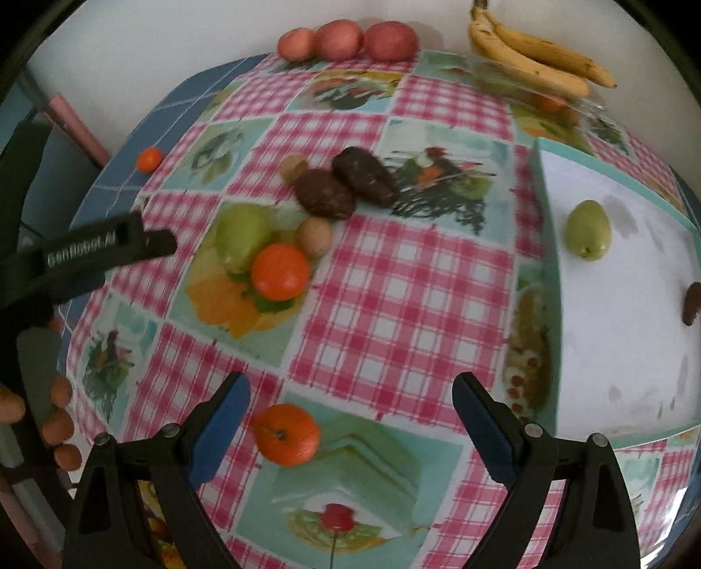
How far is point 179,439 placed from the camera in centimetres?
6.3

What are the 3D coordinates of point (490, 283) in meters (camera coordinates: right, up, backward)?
(0.093, 0.011, -0.159)

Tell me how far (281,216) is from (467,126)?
194mm

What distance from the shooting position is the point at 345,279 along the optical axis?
0.175 metres

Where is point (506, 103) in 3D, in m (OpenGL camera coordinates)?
(0.186, 0.234, -0.213)

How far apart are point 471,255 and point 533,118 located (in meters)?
0.221

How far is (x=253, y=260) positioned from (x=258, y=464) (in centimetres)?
13.2

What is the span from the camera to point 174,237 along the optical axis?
0.145m

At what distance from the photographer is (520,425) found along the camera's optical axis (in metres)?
0.067

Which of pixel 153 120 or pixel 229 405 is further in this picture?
pixel 153 120

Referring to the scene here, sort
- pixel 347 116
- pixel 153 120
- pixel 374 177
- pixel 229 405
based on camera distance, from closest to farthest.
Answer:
pixel 229 405 → pixel 374 177 → pixel 347 116 → pixel 153 120

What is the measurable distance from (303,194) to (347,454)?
16.8cm

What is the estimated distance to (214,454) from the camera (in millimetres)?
70

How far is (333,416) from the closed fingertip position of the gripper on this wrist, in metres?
0.040

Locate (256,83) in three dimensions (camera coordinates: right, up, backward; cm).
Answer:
(-13.9, 32.7, -29.0)

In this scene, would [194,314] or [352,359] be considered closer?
[352,359]

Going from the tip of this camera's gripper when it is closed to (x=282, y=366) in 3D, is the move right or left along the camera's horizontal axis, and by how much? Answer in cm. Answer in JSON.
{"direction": "left", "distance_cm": 4.3}

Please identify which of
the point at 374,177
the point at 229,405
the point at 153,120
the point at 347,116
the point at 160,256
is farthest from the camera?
the point at 153,120

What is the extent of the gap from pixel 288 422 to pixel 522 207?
221 mm

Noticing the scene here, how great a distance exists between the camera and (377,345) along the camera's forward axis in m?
0.159

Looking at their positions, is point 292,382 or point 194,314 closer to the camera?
point 292,382

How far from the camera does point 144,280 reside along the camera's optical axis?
0.676 feet

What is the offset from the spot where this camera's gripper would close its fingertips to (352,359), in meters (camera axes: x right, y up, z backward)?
(0.001, 0.001, -0.030)

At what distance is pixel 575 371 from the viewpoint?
0.421ft

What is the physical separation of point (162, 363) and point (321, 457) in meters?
0.145

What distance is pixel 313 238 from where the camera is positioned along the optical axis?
16.6 cm

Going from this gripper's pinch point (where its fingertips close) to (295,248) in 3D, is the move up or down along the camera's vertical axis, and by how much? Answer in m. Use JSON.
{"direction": "up", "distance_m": 0.069}
